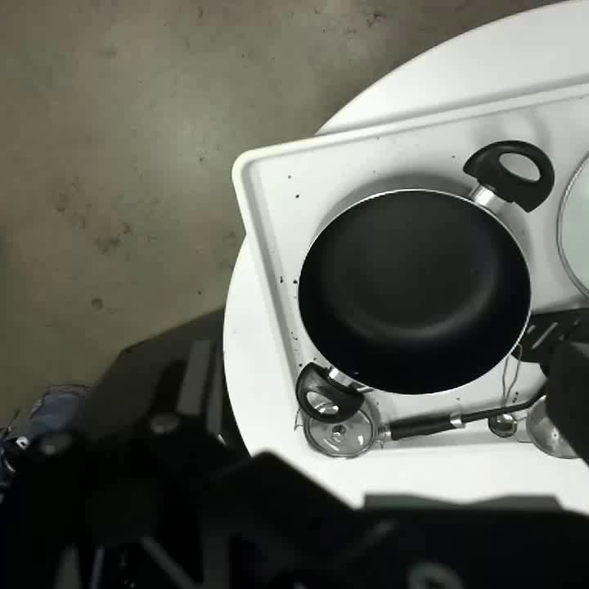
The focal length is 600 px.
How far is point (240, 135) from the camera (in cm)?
153.6
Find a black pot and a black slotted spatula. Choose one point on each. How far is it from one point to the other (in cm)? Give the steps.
Black pot: at (411, 294), depth ≈ 75.9 cm
Black slotted spatula: at (576, 323), depth ≈ 69.7 cm
Offset across the image ≈ 17.9 cm
Depth offset = 75.9 - 69.7 = 6.2 cm
Straight-line distance = sqrt(offset across the image^2 + depth offset^2) = sqrt(17.9^2 + 6.2^2) = 18.9 cm
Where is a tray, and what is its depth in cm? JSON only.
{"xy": [266, 221], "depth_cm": 76.7}
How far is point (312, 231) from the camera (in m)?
0.762
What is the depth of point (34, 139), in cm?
167.4
